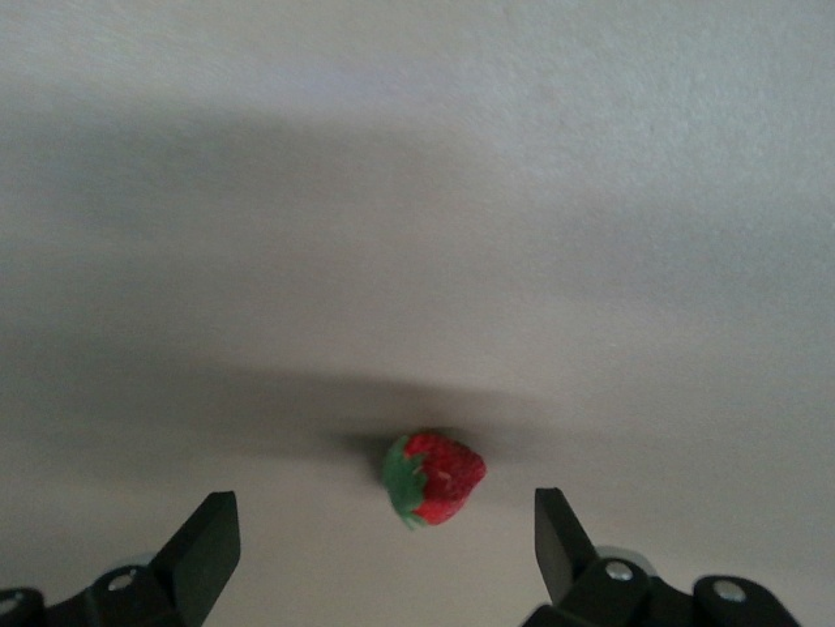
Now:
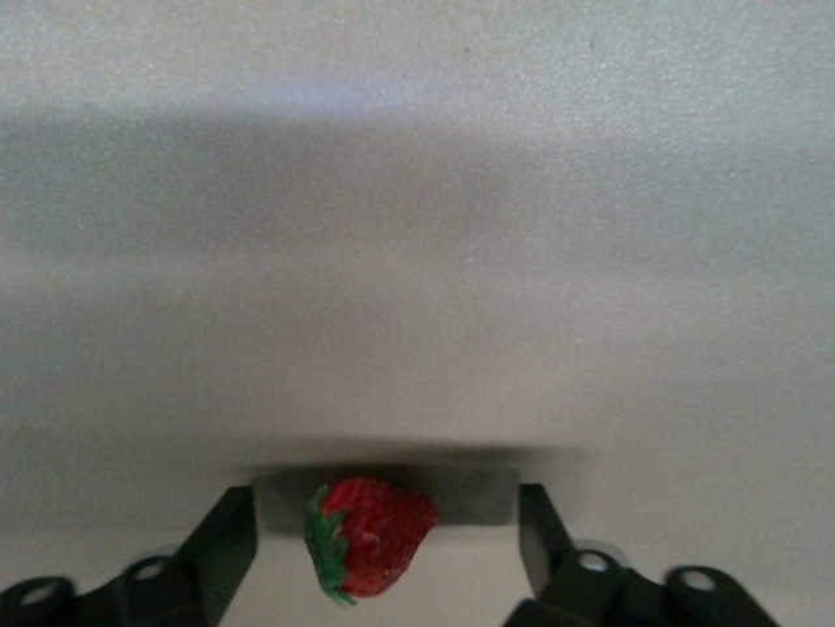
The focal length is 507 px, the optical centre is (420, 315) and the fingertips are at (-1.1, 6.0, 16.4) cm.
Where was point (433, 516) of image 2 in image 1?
[483, 470]
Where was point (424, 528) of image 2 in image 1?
[478, 477]
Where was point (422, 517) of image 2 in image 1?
[477, 469]
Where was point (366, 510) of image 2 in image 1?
[439, 456]
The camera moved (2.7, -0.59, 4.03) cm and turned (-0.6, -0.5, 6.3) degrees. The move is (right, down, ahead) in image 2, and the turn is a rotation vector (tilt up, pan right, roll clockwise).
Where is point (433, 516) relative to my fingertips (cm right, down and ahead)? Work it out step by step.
Same point in image 1: (483, 470)
Lens distortion: small
With the camera's turn undone = (483, 470) rotated by (0.6, 0.5, -6.3) degrees = (504, 456)
Disparity in x = 504 − 433 = 71 px
Pixels from centre = 504 − 420 = 84 px
Depth = (focal length × move right − pixels from centre × move ahead) ÷ disparity = (507 × 2.7 − 84 × 4.03) ÷ 71 = (1368.9 − 338.52) ÷ 71 = 1030.38 ÷ 71 = 14.5 cm
Right of the camera = (x − centre x) × depth ÷ focal length = (433 − 420) × 14.5 ÷ 507 = 0.4 cm
Down from the camera = (y − centre y) × depth ÷ focal length = (516 − 315) × 14.5 ÷ 507 = 5.7 cm
Offset = (right, down, depth) − fingertips = (0.4, 5.7, 14.5) − (-1.1, 6.0, 16.4) = (1.5, -0.3, -1.9) cm
Between the fingers? yes
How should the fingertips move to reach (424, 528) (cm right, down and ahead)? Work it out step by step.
Same point in image 1: (478, 477)
Lens distortion: small
With the camera's turn undone = (478, 477) rotated by (0.6, 0.5, -6.3) degrees = (499, 464)
Disparity in x = 499 − 424 = 75 px
Pixels from centre = 499 − 420 = 79 px
Depth = (focal length × move right − pixels from centre × move ahead) ÷ disparity = (507 × 2.7 − 79 × 4.03) ÷ 75 = (1368.9 − 318.37) ÷ 75 = 1050.53 ÷ 75 = 14.0 cm
Right of the camera = (x − centre x) × depth ÷ focal length = (424 − 420) × 14.0 ÷ 507 = 0.1 cm
Down from the camera = (y − centre y) × depth ÷ focal length = (528 − 315) × 14.0 ÷ 507 = 5.9 cm
Offset = (right, down, depth) − fingertips = (0.1, 5.9, 14.0) − (-1.1, 6.0, 16.4) = (1.2, -0.1, -2.4) cm
Between the fingers? yes
